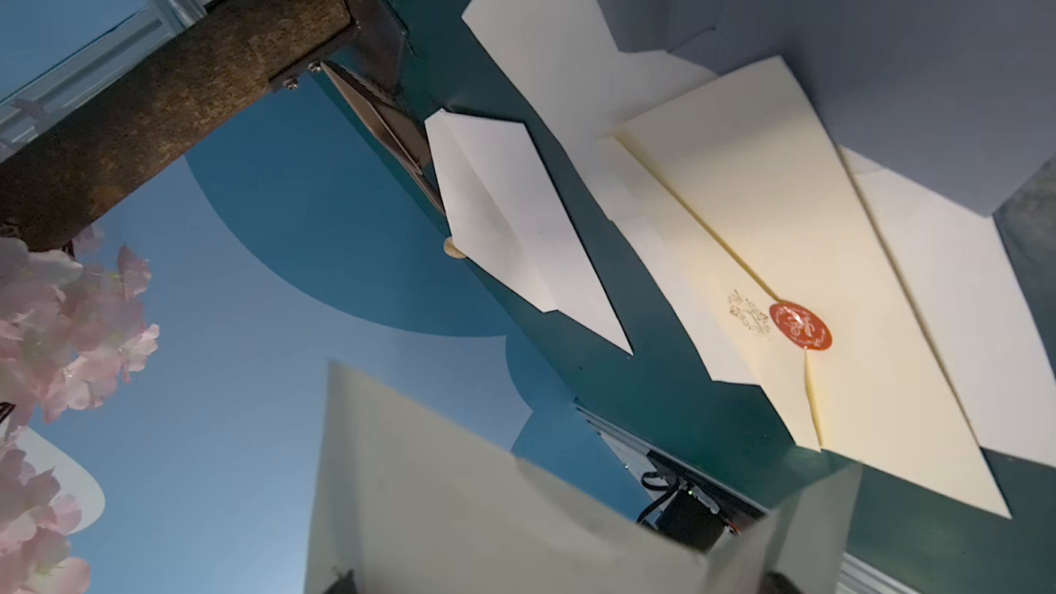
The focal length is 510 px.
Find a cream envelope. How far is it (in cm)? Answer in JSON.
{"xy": [735, 146], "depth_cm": 18.9}
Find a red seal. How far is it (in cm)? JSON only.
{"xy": [800, 325], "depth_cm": 23.6}
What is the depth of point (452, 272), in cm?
75.6
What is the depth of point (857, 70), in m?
0.140
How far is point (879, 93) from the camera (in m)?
0.140
